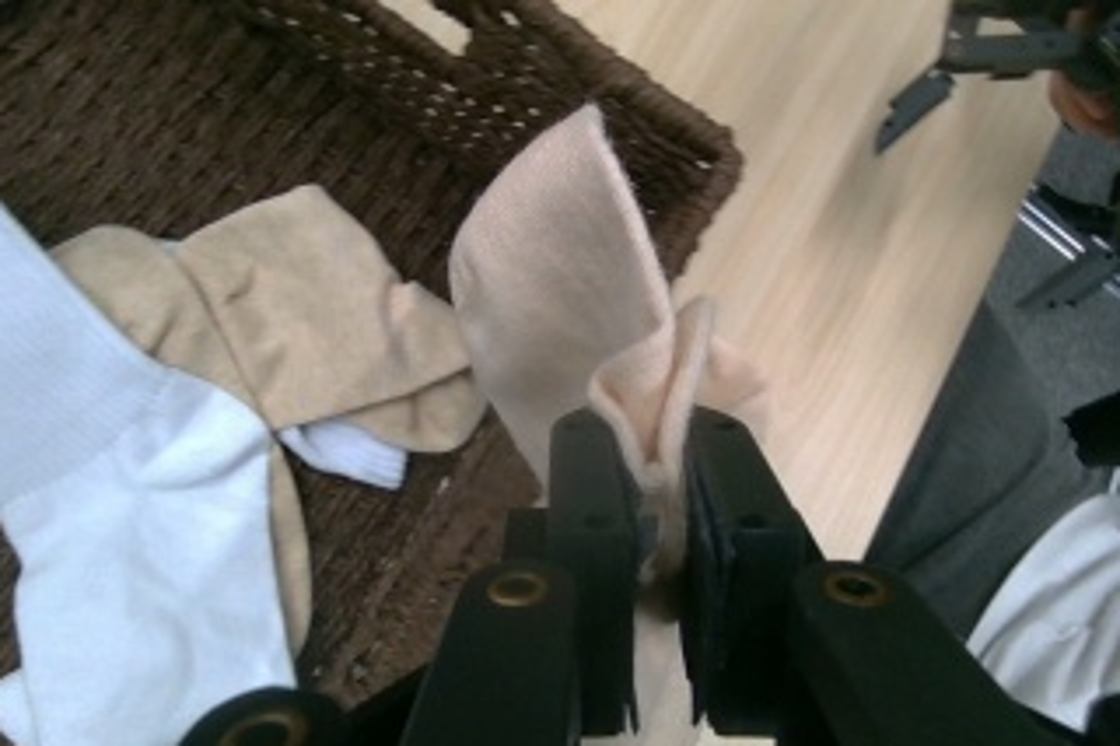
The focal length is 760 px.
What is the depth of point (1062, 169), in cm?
136.1
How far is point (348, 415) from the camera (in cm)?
28.0
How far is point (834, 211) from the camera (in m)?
0.386
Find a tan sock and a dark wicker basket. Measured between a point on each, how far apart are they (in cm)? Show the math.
Tan sock: pixel (302, 316), depth ≈ 27.7 cm
Dark wicker basket: pixel (610, 82), depth ≈ 22.1 cm
Offset in the image plane ≈ 12.5 cm
Depth offset = 27.7 − 22.1 = 5.6 cm
Straight-line distance = √(offset in the image plane² + depth offset²) = √(12.5² + 5.6²) = 13.7 cm
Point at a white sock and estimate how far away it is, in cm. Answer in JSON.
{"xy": [92, 457], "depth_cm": 25.2}
